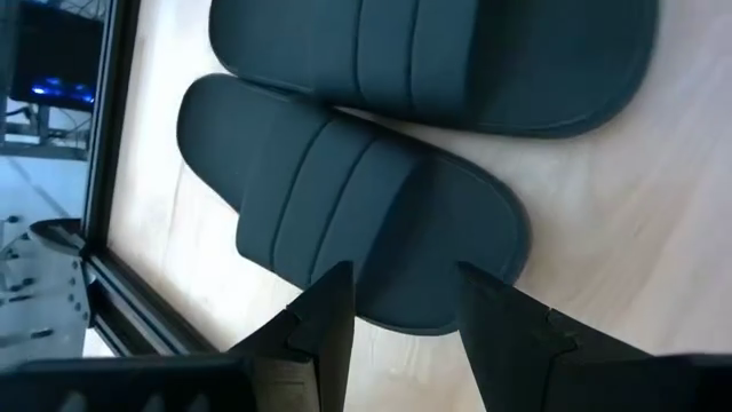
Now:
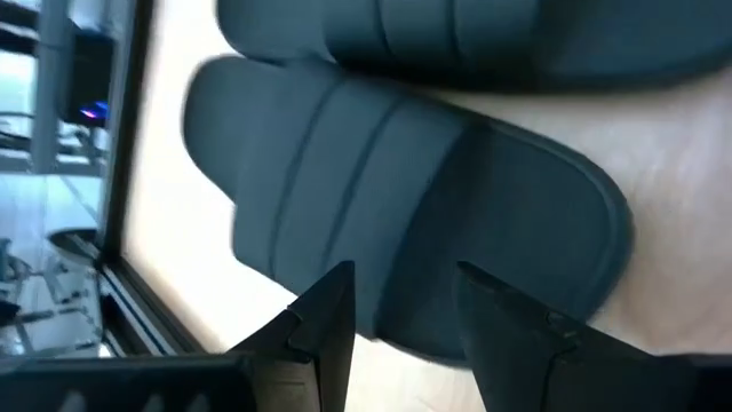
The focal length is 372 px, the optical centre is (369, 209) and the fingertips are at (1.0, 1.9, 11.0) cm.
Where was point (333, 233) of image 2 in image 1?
[322, 237]
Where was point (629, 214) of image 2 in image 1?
[528, 225]
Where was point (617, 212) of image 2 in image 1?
[519, 223]
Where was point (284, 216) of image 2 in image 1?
[282, 223]
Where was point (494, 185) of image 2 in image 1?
[438, 201]
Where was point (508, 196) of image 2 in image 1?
[448, 209]
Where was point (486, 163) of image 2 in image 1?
[433, 184]
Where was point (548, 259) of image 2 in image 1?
[473, 254]
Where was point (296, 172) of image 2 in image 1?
[292, 187]
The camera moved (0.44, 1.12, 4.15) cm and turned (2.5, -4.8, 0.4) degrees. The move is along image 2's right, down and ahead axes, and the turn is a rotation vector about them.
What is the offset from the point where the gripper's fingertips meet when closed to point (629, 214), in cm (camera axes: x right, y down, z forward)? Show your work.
Same point in image 1: (528, 225)
Lens distortion: small
With the camera's turn undone = (528, 225) rotated by (-2.5, 4.8, -0.4) degrees = (567, 241)
Parallax in x = 567 - 629 = -62 px
Pixels from centre = 567 - 369 = 198 px
Depth = (focal length · move right - pixels from centre · move ahead) / parallax = (372 · 0.44 - 198 · 4.15) / (-62) = (163.68 - 821.7) / (-62) = -658.02 / (-62) = 10.6 cm
Right of the camera = (x - centre x) · depth / focal length = (629 - 369) · 10.6 / 372 = 7.4 cm
Down from the camera = (y - centre y) · depth / focal length = (214 - 209) · 10.6 / 372 = 0.1 cm
Offset = (right, down, depth) - fingertips = (7.4, 0.1, 10.6) - (1.0, 1.9, 11.0) = (6.4, -1.8, -0.4) cm
Would closing now pinch that exact spot? no
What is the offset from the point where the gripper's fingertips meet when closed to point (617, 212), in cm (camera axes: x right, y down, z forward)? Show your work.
Same point in image 1: (519, 223)
Lens distortion: small
With the camera's turn undone = (519, 223) rotated by (-2.5, 4.8, -0.4) degrees = (557, 239)
Parallax in x = 557 - 617 = -60 px
Pixels from centre = 557 - 369 = 188 px
Depth = (focal length · move right - pixels from centre · move ahead) / parallax = (372 · 0.44 - 188 · 4.15) / (-60) = (163.68 - 780.2) / (-60) = -616.52 / (-60) = 10.3 cm
Right of the camera = (x - centre x) · depth / focal length = (617 - 369) · 10.3 / 372 = 6.9 cm
Down from the camera = (y - centre y) · depth / focal length = (212 - 209) · 10.3 / 372 = 0.1 cm
Offset = (right, down, depth) - fingertips = (6.9, 0.1, 10.3) - (1.0, 1.9, 11.0) = (5.9, -1.8, -0.7) cm
Would closing now pinch that exact spot? no
